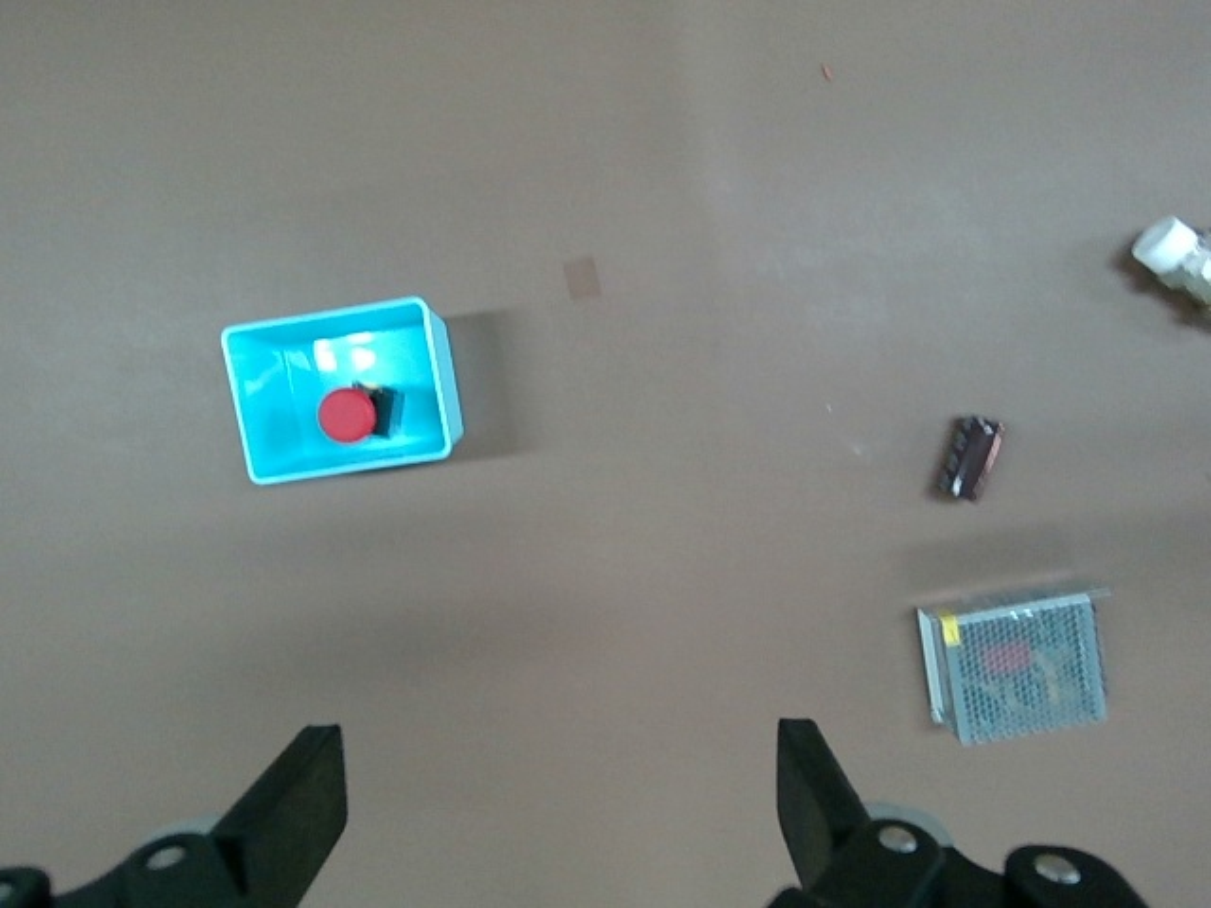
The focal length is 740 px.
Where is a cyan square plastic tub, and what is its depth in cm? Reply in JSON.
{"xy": [388, 345], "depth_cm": 56.0}
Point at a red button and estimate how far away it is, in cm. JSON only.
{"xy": [347, 411], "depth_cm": 48.8}
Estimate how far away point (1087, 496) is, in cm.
55.8
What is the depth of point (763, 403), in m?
0.557
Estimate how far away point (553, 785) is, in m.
0.598
